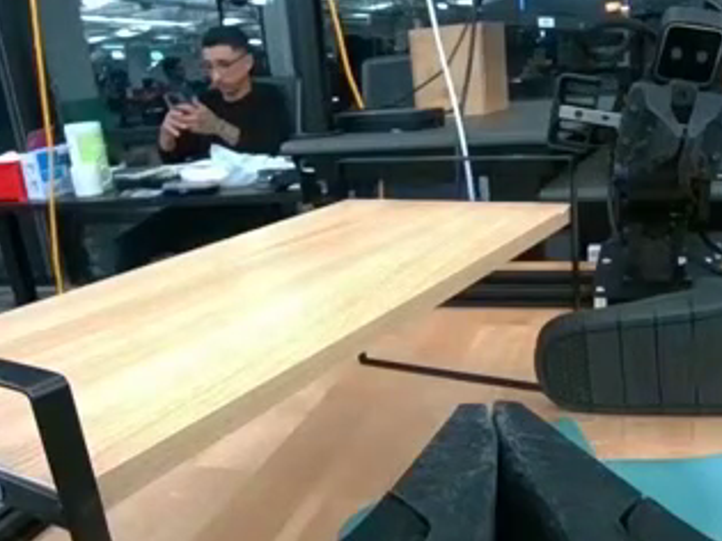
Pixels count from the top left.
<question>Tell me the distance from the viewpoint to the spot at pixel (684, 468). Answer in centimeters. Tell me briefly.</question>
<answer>The camera sees the spot at pixel (684, 468) at a depth of 39.2 cm.</answer>
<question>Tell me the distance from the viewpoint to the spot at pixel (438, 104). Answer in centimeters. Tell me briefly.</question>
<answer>The spot at pixel (438, 104) lies at roughly 134.4 cm from the camera.</answer>
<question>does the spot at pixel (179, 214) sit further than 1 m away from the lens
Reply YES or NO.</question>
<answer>YES.</answer>
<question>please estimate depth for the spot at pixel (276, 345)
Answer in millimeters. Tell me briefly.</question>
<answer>Seen from the camera, the spot at pixel (276, 345) lies at a depth of 303 mm.</answer>
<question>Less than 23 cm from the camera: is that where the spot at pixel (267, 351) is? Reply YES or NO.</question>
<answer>NO.</answer>
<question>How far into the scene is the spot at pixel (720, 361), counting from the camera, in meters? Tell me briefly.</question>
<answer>The depth of the spot at pixel (720, 361) is 0.485 m.</answer>
